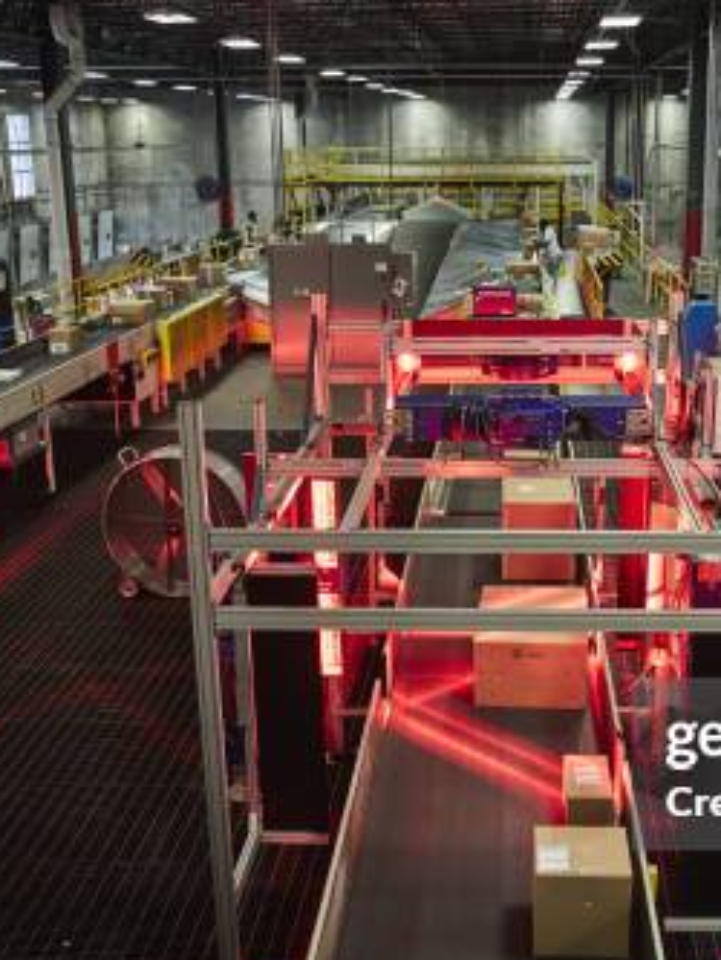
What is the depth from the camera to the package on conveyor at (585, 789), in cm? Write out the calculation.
Opposite edges: (588, 753), (588, 825)
Real span across the line of sight ≈ 32.4 cm
Span in the image = 825 - 753 = 72 px
Focal length ≈ 1200 px
Depth = focal length * real span / span in the image = 1200 * 32.4 / 72 = 540.0 cm
